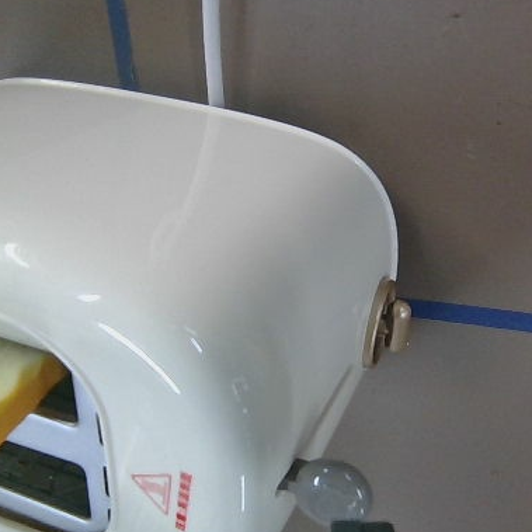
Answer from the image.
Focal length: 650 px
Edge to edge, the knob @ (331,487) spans 26 millimetres.
